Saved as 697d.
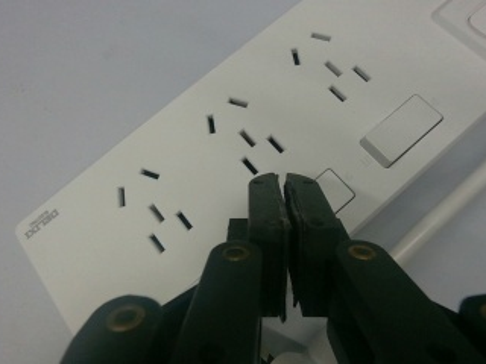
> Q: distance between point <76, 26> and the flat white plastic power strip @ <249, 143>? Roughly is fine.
13cm.
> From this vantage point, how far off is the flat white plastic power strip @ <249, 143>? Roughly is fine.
12cm.
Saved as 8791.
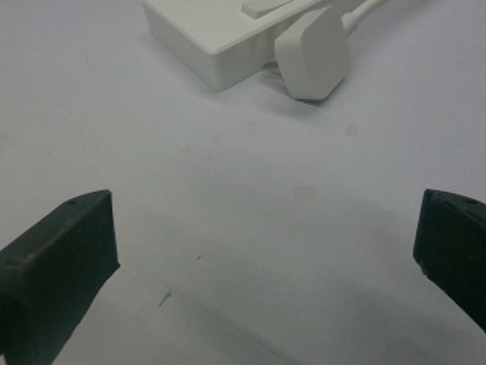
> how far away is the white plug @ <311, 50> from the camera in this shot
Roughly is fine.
15cm.
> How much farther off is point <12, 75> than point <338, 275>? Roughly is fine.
9cm.
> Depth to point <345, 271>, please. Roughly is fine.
12cm.
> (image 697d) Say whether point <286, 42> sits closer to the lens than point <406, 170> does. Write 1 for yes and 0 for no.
0
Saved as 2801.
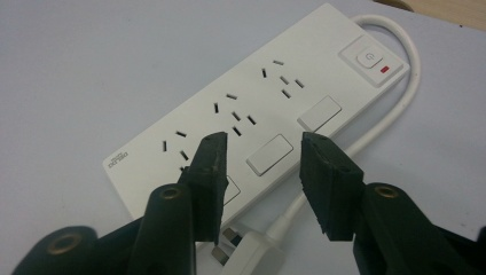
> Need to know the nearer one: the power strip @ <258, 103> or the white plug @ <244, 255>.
The white plug.
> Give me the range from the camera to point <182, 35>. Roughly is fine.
23cm.
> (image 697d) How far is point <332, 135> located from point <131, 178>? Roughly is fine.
8cm.
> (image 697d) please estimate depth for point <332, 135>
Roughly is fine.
12cm.
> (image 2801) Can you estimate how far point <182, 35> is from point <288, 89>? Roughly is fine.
12cm.
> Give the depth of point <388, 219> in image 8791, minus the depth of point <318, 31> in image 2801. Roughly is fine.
-6cm.
